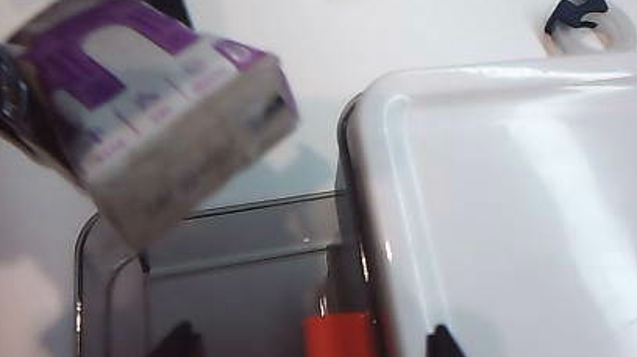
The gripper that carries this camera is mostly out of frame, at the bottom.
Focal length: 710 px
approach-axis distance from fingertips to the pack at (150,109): 6.7 centimeters
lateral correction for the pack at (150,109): left
